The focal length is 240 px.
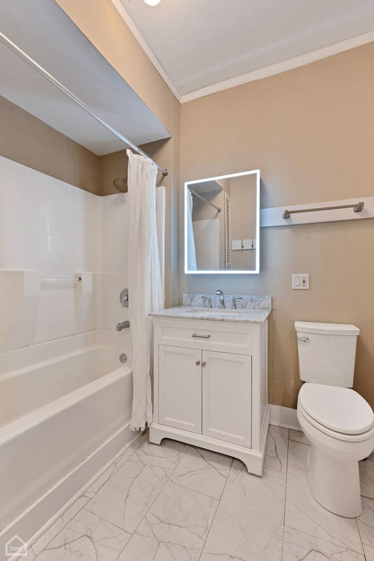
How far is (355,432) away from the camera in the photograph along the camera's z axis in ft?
3.37

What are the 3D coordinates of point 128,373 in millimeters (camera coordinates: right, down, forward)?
(-395, 636, 1622)

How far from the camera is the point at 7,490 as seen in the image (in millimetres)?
934

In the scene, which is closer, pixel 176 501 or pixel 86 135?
pixel 176 501

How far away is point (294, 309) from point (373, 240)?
647 mm

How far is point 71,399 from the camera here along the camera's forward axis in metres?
1.23

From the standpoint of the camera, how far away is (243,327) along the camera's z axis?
1.37 m

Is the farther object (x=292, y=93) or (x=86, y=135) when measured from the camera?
(x=86, y=135)

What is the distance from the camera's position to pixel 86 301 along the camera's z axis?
2.19 meters

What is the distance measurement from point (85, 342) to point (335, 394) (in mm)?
1925

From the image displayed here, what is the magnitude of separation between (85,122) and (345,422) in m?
2.53

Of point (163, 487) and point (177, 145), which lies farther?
point (177, 145)

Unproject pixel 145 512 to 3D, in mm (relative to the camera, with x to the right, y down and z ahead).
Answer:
(-195, 1086, 1114)

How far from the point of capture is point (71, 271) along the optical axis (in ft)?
6.70

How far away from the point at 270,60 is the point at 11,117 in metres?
1.86

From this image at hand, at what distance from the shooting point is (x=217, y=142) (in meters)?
1.95

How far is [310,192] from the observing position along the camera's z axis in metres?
1.67

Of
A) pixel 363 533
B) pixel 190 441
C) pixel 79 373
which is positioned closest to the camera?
pixel 363 533

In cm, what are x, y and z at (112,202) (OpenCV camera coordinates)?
(-71, -74, 227)

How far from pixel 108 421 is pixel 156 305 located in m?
0.79

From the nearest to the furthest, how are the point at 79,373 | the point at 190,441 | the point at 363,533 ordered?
the point at 363,533, the point at 190,441, the point at 79,373

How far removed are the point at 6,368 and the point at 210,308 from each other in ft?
4.77

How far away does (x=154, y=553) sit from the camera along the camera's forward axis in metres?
0.95
